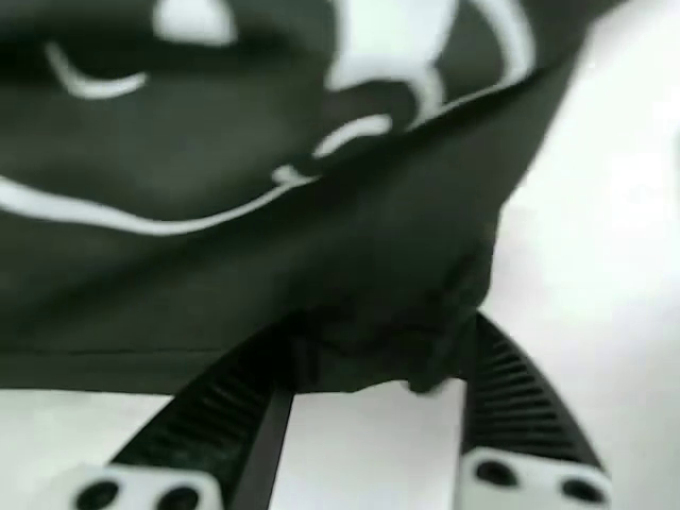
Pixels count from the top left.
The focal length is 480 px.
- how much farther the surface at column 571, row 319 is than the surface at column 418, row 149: 3 centimeters
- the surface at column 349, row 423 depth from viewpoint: 15 centimeters
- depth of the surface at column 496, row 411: 9 centimeters
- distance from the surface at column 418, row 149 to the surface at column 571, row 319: 7 centimeters
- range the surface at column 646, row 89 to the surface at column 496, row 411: 8 centimeters
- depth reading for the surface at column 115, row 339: 13 centimeters
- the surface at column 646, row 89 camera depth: 11 centimeters
